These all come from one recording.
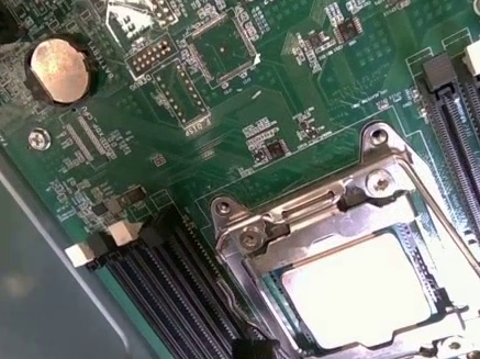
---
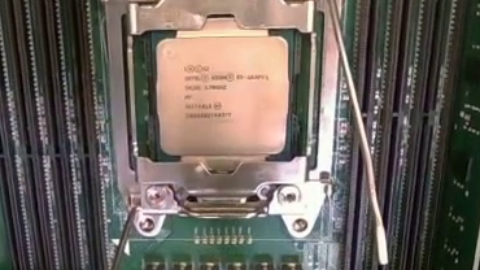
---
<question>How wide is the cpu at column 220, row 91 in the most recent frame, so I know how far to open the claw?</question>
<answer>43mm</answer>
